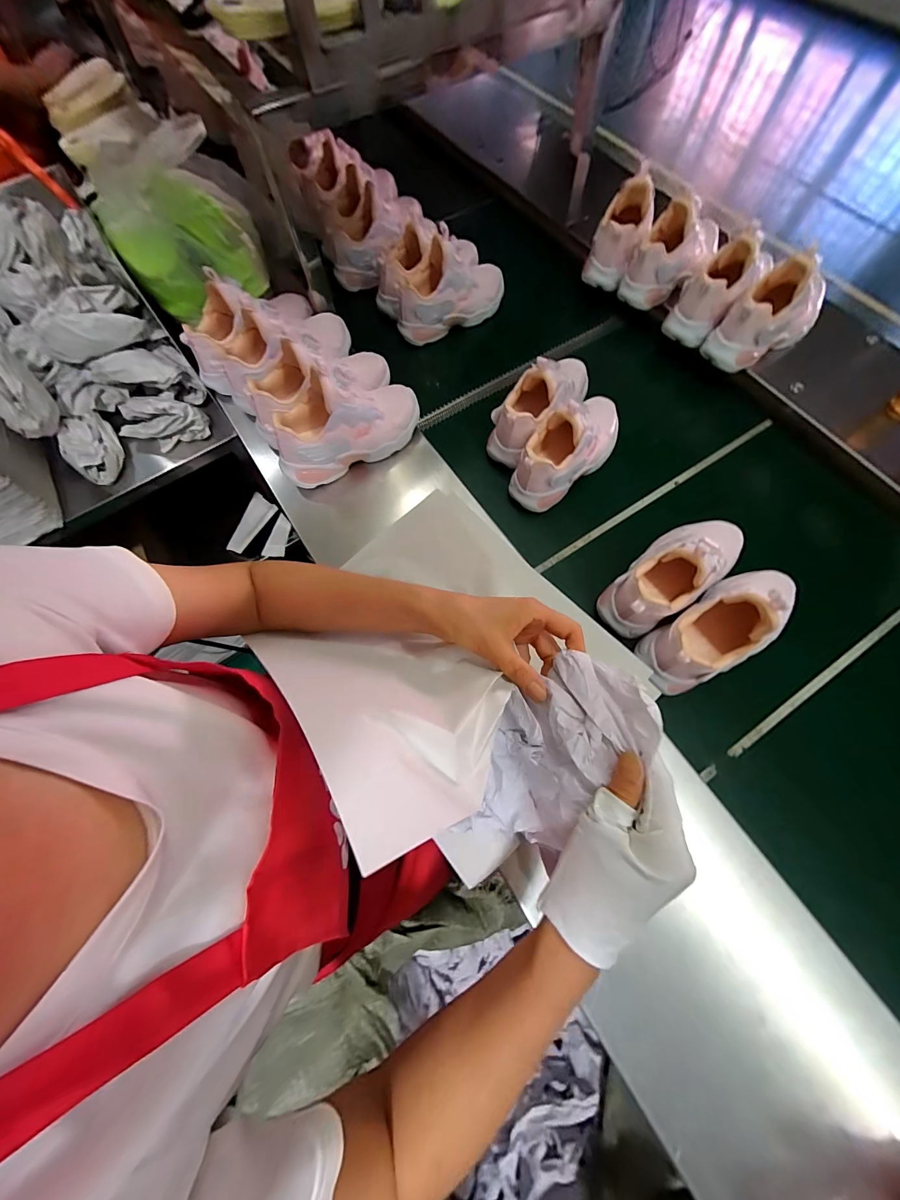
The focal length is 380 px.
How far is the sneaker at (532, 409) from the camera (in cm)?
56.2
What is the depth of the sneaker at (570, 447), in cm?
53.8
